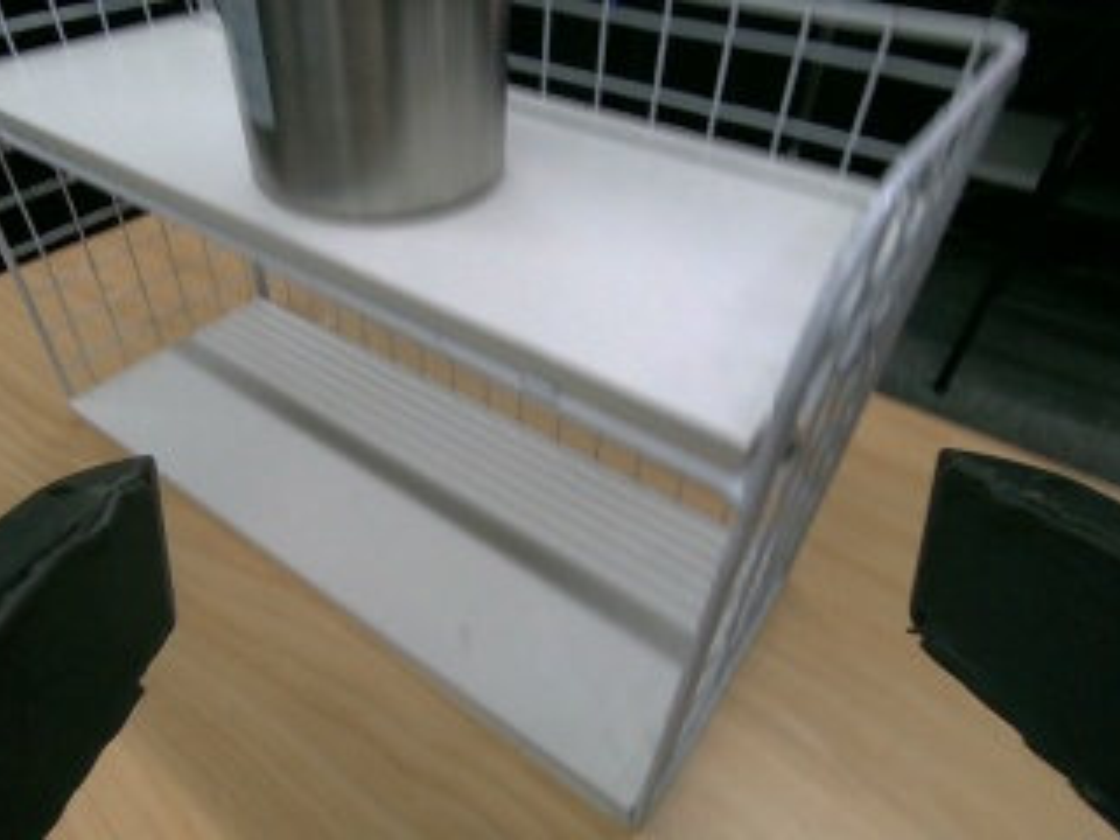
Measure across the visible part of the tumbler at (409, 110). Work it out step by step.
True span ≈ 8.0 cm
Endpoints: (243, 110), (505, 110)
Span in the image = 505 − 243 = 262 px
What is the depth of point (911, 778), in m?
0.311
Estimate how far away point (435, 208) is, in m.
0.237
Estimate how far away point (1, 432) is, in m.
0.462
